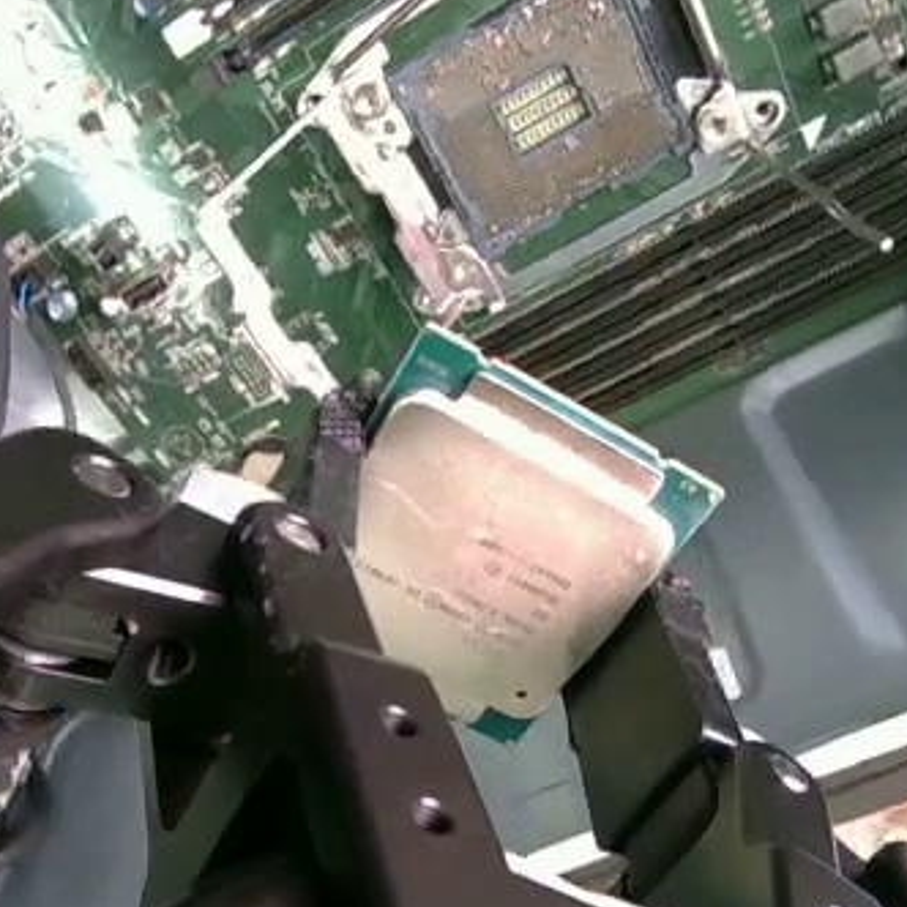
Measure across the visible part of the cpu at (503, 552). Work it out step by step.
Actual size: about 4.1 cm
Edges: (362, 467), (617, 620)
Size in the image = sqrt((617 - 362)^2 + (620 - 467)^2) = 297 px
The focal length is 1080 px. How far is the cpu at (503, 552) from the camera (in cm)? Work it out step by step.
Depth = focal length * actual size / size in the image = 1080 * 4.1 / 297 = 14.9 cm
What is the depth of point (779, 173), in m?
0.269
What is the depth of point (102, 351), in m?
0.301
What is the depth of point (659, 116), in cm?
26.0
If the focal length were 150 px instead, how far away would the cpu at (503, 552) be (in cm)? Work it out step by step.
Depth = focal length * actual size / size in the image = 150 * 4.1 / 297 = 2.1 cm
